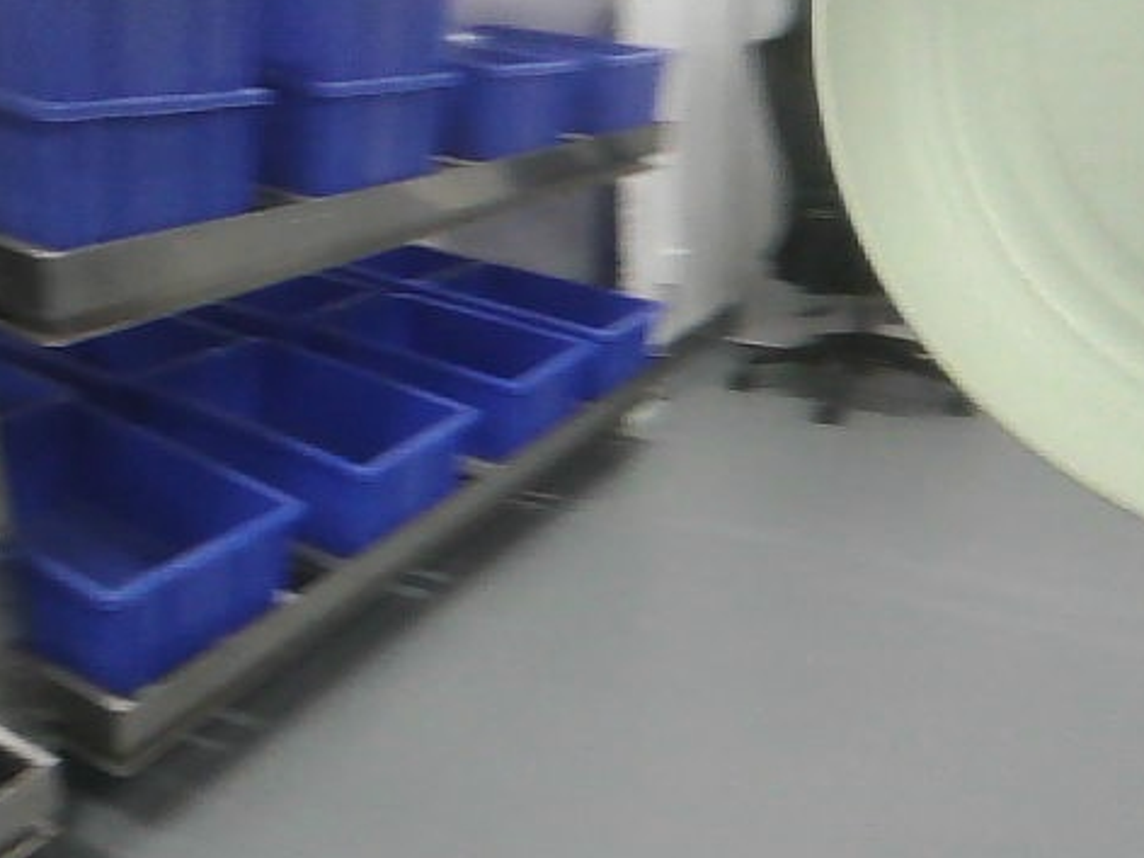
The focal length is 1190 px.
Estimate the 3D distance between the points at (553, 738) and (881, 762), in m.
0.460
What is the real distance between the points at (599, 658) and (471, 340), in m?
0.904
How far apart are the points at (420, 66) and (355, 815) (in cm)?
109.4
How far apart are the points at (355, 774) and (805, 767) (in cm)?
63.9
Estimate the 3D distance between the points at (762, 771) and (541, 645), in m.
0.494
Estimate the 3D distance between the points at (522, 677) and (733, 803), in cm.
44.7
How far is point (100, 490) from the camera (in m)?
1.891
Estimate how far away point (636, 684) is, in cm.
192.2
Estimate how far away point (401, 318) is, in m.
2.690
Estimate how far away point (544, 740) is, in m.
1.771
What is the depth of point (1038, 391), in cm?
24.0
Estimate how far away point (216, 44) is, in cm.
139.8
